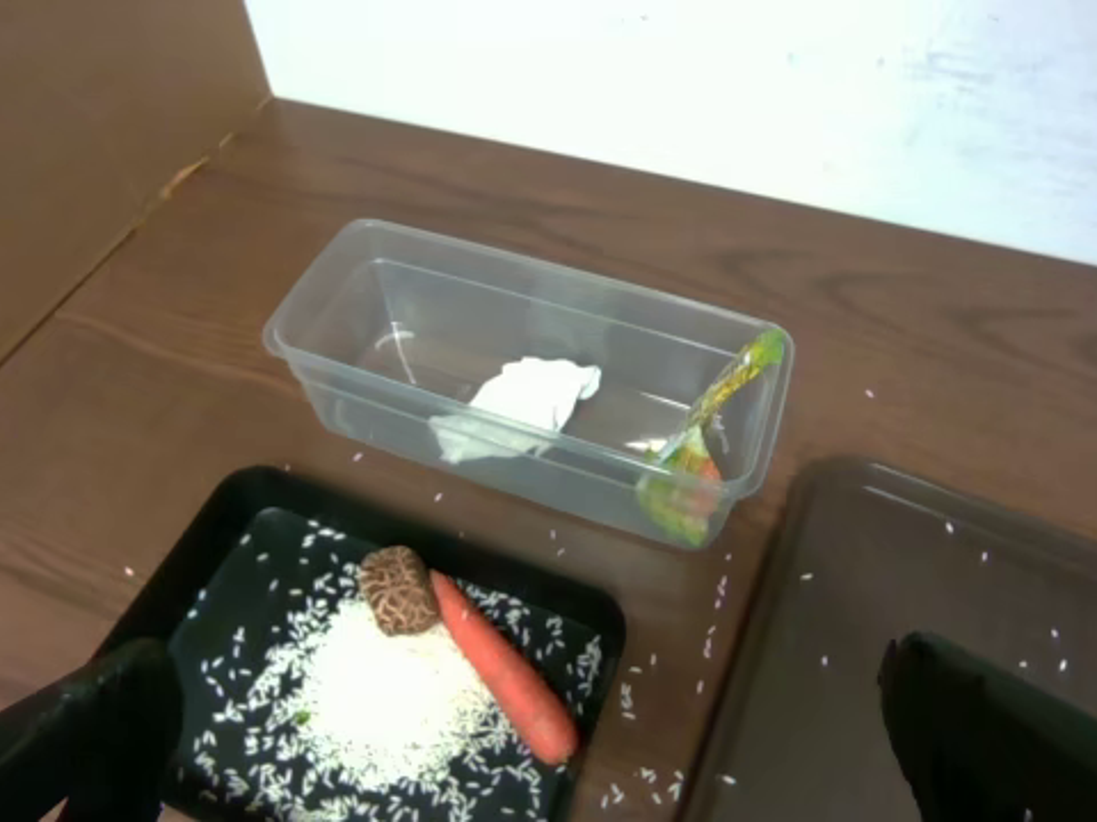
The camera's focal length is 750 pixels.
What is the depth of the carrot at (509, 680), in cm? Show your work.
Actual size ≈ 12.6 cm
Opposite edges: (432, 584), (569, 755)
Size in the image = √((569 - 432)² + (755 - 584)²) = 219 px
Depth = focal length · actual size / size in the image = 750 · 12.6 / 219 = 43.2 cm
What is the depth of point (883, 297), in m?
0.614
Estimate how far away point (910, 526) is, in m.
0.489
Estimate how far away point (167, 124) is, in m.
0.682
